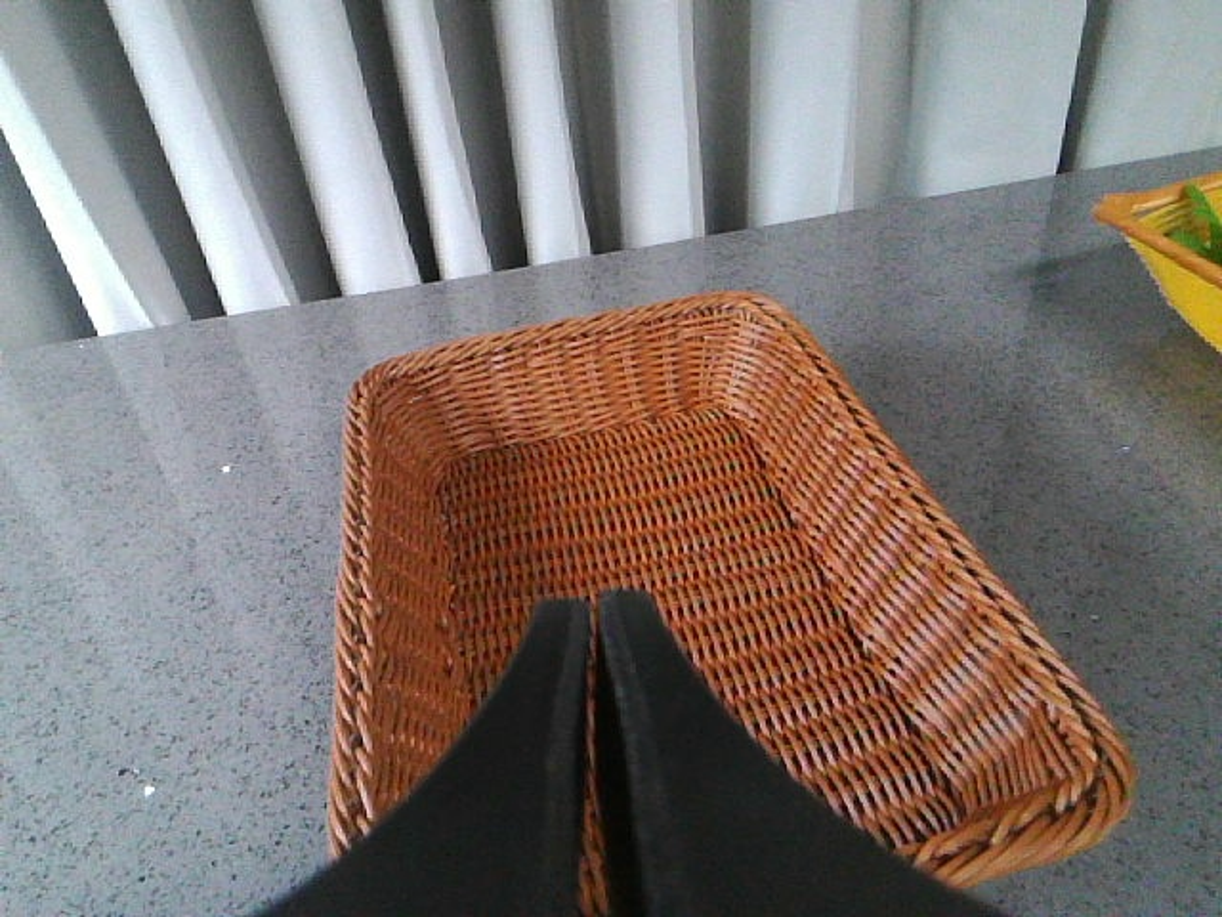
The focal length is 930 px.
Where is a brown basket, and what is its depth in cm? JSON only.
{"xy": [676, 449], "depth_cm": 49.9}
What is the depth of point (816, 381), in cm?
45.3
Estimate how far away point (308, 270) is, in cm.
71.2
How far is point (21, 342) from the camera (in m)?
0.683
